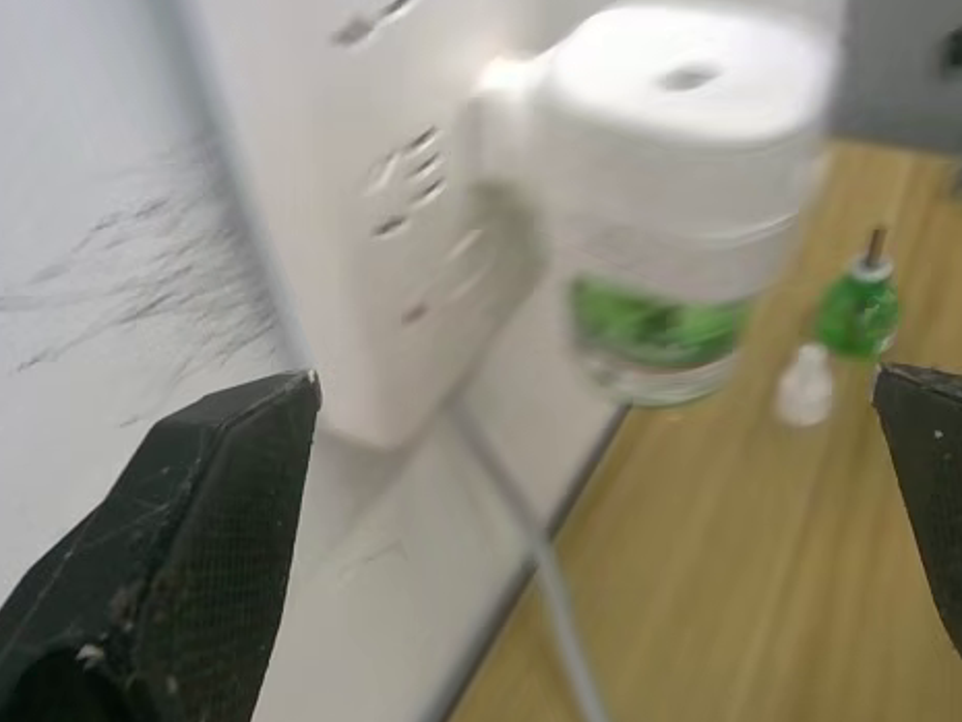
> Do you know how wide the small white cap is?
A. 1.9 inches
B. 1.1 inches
B
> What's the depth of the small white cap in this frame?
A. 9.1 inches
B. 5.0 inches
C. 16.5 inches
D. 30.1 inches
C
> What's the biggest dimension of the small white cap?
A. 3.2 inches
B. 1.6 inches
B
